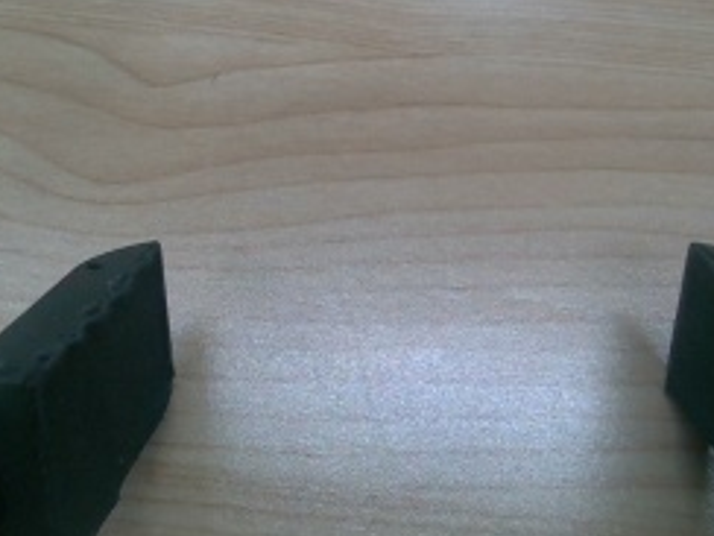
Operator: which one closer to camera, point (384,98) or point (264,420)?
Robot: Of point (384,98) and point (264,420), nearest the camera position is point (264,420).
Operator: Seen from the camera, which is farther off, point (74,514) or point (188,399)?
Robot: Of the pair point (74,514) and point (188,399), the one farther out is point (188,399).
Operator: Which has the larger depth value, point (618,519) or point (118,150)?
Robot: For point (618,519) versus point (118,150), the deeper object is point (118,150).
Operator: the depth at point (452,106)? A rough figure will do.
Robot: Point (452,106) lies at roughly 13 cm from the camera.
